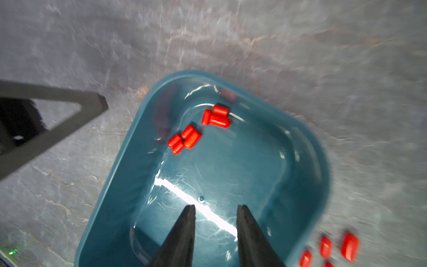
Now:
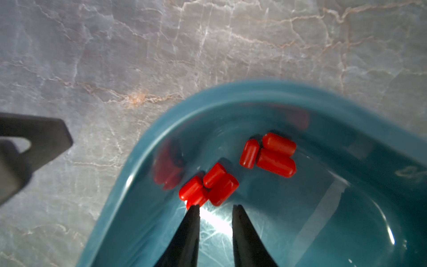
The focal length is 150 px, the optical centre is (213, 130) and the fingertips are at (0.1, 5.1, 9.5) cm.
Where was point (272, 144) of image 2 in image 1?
[216, 110]
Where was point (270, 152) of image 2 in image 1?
[216, 115]
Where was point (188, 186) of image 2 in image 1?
[172, 139]
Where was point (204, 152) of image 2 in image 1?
[181, 119]
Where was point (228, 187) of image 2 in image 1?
[195, 137]
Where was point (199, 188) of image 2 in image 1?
[179, 139]
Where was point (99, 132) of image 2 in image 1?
[121, 113]
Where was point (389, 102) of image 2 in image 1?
[278, 85]
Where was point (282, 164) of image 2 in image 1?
[222, 121]
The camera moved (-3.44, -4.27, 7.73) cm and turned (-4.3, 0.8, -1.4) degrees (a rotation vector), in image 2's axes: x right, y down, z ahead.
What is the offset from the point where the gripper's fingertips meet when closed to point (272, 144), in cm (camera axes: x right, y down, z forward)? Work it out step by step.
In image 1: (216, 110)
Lens distortion: small
Without the rotation = (216, 110) rotated by (4.3, -0.8, 1.4) degrees = (215, 98)
Shift in x = 215 − 272 = -57 px
Pixels from centre = 215 − 213 = 2 px
Depth = (focal length × move right − pixels from centre × move ahead) ÷ shift = (150 × (-3.44) − 2 × 7.73) ÷ (-57) = (-516 − 15.46) ÷ (-57) = -531.46 ÷ (-57) = 9.3 cm
Right of the camera = (x − centre x) × depth ÷ focal length = (272 − 213) × 9.3 ÷ 150 = 3.7 cm
Down from the camera = (y − centre y) × depth ÷ focal length = (144 − 130) × 9.3 ÷ 150 = 0.9 cm
From the fingertips = (right, down, depth) − fingertips = (3.7, 0.9, 9.3) − (0.1, 5.1, 9.5) = (3.6, -4.2, -0.2) cm
If I closed now, would that point be between the fingertips? no
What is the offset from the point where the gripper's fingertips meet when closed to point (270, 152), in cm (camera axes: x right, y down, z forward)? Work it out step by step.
In image 1: (216, 115)
Lens distortion: small
Without the rotation = (216, 115) rotated by (4.3, -0.8, 1.4) degrees = (214, 104)
Shift in x = 214 − 270 = -56 px
Pixels from centre = 214 − 213 = 1 px
Depth = (focal length × move right − pixels from centre × move ahead) ÷ shift = (150 × (-3.44) − 1 × 7.73) ÷ (-56) = (-516 − 7.73) ÷ (-56) = -523.73 ÷ (-56) = 9.4 cm
Right of the camera = (x − centre x) × depth ÷ focal length = (270 − 213) × 9.4 ÷ 150 = 3.6 cm
Down from the camera = (y − centre y) × depth ÷ focal length = (152 − 130) × 9.4 ÷ 150 = 1.4 cm
From the fingertips = (right, down, depth) − fingertips = (3.6, 1.4, 9.4) − (0.1, 5.1, 9.5) = (3.5, -3.7, -0.1) cm
If I closed now, would that point be between the fingertips? no
